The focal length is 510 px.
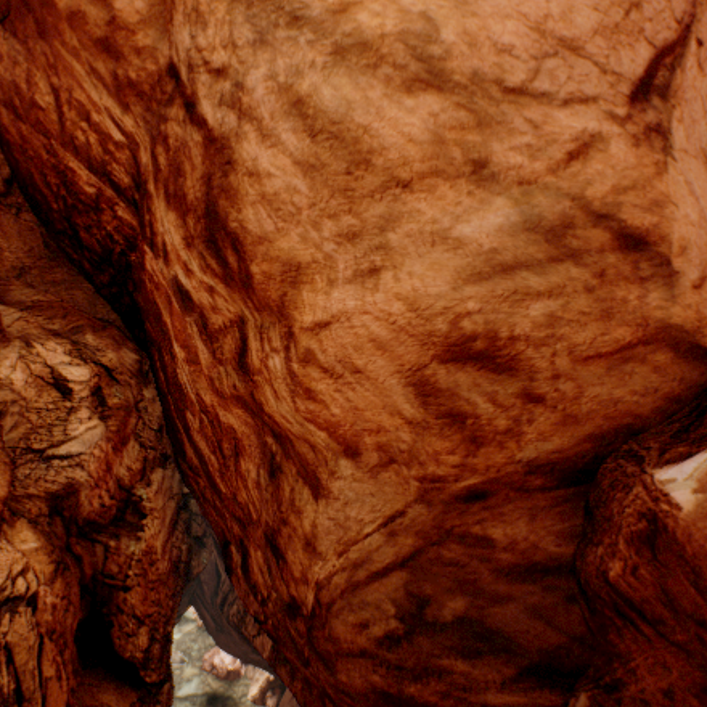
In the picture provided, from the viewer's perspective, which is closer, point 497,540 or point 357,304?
point 357,304

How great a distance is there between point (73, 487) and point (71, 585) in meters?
2.06

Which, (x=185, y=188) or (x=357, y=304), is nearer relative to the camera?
(x=357, y=304)

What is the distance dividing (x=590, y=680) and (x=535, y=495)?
3396 millimetres

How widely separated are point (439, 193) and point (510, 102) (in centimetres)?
160

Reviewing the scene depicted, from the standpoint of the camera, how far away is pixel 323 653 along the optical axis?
1023 centimetres

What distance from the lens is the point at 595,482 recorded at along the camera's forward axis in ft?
29.0

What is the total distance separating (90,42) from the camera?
9.68 metres

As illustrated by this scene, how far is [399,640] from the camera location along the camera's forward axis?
938cm

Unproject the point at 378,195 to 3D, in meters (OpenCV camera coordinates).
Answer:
(0.33, -2.30, 7.56)

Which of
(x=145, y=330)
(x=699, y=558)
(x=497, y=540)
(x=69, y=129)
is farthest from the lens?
(x=145, y=330)

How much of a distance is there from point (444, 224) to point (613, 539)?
541cm

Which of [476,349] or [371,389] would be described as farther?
[371,389]

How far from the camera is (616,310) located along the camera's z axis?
7950mm

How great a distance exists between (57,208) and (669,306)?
15416 mm

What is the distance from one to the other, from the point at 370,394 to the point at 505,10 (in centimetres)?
576

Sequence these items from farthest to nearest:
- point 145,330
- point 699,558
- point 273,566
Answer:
1. point 145,330
2. point 273,566
3. point 699,558

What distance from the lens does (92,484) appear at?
11.3m

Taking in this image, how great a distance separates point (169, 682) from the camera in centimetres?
1439

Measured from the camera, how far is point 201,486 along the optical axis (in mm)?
13218

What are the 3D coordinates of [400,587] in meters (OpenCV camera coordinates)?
(0.81, 4.17, 9.19)

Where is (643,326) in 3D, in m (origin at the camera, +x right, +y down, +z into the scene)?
(4.28, -0.39, 8.03)

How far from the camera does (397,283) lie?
7624 mm
